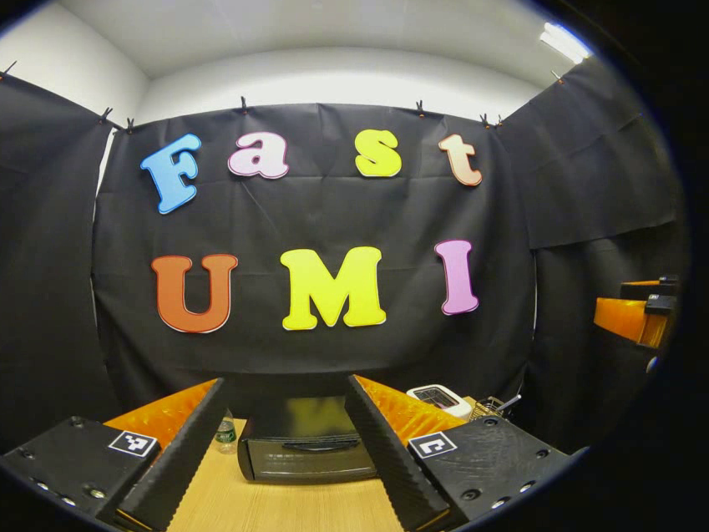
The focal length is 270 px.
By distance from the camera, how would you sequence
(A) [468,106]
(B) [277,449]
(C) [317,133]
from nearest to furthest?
1. (B) [277,449]
2. (C) [317,133]
3. (A) [468,106]

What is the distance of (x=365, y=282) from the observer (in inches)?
33.44

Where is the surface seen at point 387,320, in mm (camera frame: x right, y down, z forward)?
(108, 193, 831)

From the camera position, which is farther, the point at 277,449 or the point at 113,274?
the point at 113,274

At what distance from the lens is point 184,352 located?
2.197 feet

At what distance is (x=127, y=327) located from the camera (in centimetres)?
60.5

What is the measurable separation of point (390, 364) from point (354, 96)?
4.015 feet

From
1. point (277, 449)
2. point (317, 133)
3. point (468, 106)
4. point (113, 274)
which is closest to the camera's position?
point (277, 449)

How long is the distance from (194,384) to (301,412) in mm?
452

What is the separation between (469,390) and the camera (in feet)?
2.800

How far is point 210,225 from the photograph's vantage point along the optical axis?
774mm

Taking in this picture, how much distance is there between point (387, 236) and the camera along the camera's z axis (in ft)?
2.976

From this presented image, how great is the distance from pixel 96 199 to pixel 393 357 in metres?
1.224

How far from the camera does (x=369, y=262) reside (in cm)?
86.6

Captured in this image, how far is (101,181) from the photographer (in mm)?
606

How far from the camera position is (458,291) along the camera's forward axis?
2.893ft

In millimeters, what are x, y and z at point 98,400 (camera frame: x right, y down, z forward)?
(-808, 538, 459)

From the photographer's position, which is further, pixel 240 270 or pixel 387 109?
pixel 387 109

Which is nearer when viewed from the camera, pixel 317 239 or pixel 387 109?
pixel 317 239

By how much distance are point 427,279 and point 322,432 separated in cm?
63.0

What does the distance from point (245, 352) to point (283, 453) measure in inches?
17.37

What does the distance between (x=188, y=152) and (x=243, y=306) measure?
0.698 m

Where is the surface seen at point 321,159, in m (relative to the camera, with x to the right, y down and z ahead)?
(-0.101, -0.438, 0.888)
